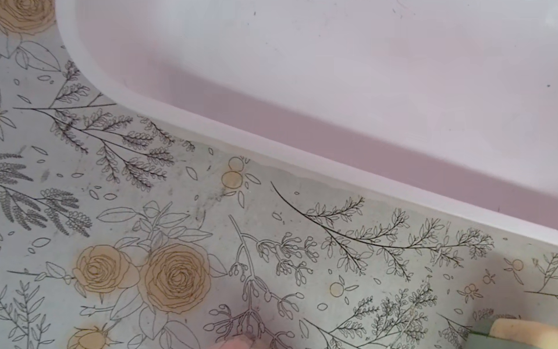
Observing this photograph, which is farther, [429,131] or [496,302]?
[429,131]

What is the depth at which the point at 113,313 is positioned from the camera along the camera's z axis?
0.246 meters

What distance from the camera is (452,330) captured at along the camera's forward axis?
0.760ft

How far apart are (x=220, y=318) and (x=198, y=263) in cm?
3.4

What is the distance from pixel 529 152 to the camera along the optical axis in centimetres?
26.4

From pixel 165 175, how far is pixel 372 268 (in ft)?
0.460

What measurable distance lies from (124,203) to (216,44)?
0.113 metres

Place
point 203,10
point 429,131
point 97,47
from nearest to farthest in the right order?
point 97,47
point 429,131
point 203,10

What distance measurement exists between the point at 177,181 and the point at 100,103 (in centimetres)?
6.4

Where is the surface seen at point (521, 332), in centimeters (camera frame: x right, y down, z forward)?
(12.5, 7.7, 17.2)

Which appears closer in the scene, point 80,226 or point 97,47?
point 97,47

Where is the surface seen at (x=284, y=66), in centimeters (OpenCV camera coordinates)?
(0.7, -6.7, 28.5)

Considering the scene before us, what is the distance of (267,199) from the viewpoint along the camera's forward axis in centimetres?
26.1

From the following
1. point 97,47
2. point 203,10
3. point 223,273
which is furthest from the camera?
point 203,10

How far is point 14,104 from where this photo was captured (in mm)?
282

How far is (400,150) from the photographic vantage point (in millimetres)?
267

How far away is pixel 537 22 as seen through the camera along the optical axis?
0.293 m

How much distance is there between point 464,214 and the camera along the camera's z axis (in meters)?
0.183

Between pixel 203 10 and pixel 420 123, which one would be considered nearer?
pixel 420 123

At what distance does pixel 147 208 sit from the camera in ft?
0.860

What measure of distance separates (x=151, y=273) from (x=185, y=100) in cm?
10.4

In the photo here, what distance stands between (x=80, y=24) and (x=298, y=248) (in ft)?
0.493

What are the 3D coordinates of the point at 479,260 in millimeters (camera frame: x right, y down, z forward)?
(139, 56, 244)
